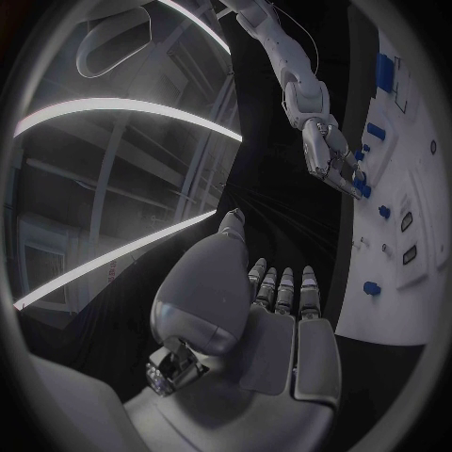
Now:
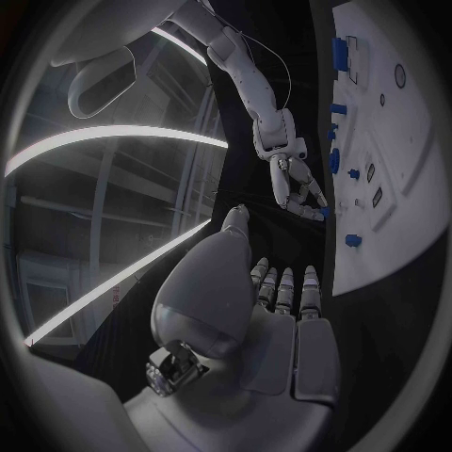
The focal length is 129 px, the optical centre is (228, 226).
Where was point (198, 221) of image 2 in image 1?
[202, 210]
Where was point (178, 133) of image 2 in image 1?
[192, 117]
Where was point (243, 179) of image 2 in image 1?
[254, 177]
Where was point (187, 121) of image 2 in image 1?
[203, 107]
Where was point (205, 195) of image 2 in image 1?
[213, 185]
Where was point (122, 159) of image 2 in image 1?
[133, 134]
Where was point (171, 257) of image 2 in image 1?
[172, 241]
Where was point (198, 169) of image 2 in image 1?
[208, 158]
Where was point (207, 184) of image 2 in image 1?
[216, 174]
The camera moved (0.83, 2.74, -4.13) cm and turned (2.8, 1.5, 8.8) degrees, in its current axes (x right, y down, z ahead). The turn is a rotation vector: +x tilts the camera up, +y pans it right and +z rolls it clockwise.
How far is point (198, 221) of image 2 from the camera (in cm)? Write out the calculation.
Match in image 1: (202, 210)
Lens distortion: small
Without the rotation = (202, 210) rotated by (-2.8, -1.5, -8.8) degrees = (197, 221)
Disparity in x = 197 − 198 = -1 px, too small to triangulate
Depth by eye ≈ 259.3 cm
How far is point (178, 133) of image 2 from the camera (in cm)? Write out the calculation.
Match in image 1: (192, 117)
Lens distortion: too large to triangulate
Depth by eye ≈ 152.9 cm
